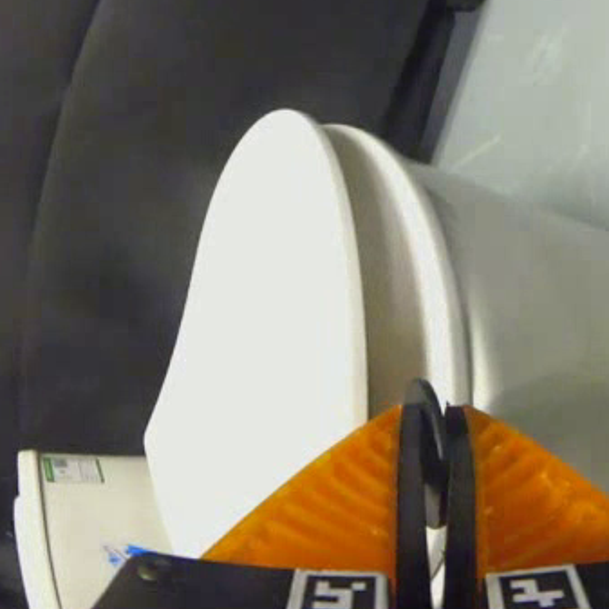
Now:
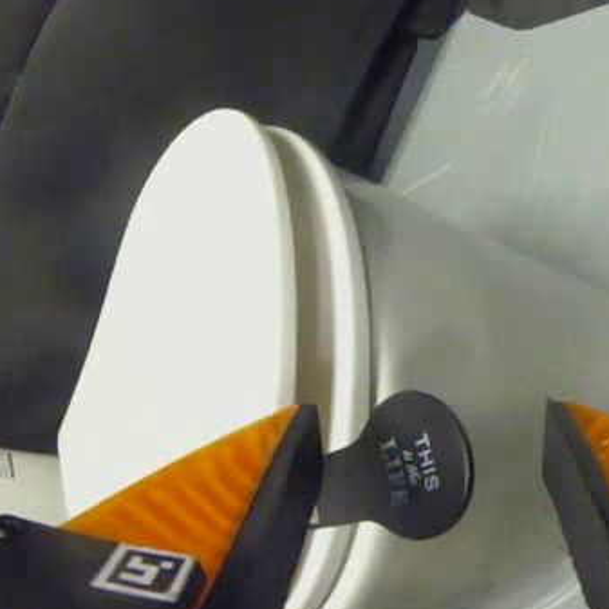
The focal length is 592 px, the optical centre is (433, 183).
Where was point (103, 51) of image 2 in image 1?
[148, 56]
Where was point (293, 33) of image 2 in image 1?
[334, 20]
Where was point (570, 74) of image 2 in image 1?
out of view
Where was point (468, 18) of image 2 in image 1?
out of view
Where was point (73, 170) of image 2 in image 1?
[132, 175]
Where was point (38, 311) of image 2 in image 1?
[112, 315]
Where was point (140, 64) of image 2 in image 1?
[186, 65]
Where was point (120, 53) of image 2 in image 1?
[165, 57]
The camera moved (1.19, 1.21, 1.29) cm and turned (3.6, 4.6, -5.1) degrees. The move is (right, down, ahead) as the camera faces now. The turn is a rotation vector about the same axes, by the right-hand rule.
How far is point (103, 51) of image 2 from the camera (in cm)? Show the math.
Same point in image 1: (148, 56)
Lens distortion: too large to triangulate
Depth by eye ≈ 58.9 cm
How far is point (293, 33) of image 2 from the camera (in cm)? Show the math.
Same point in image 1: (334, 20)
Lens distortion: too large to triangulate
Depth by eye ≈ 73.0 cm
